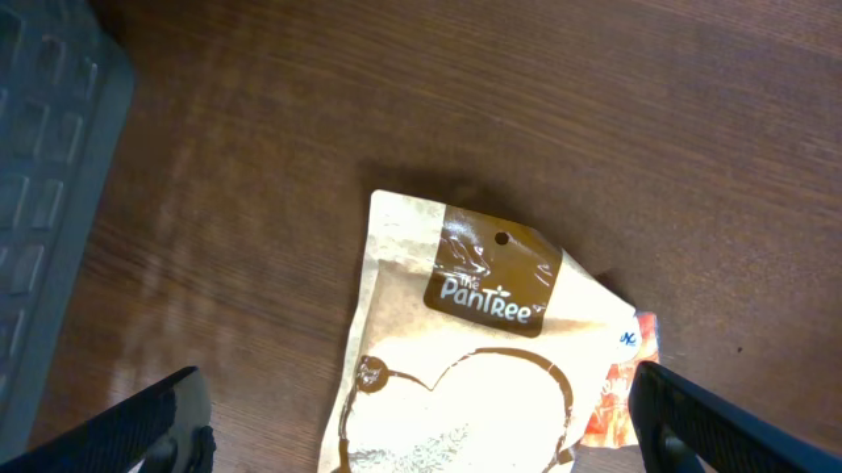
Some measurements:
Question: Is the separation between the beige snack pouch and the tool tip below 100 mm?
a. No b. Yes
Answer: a

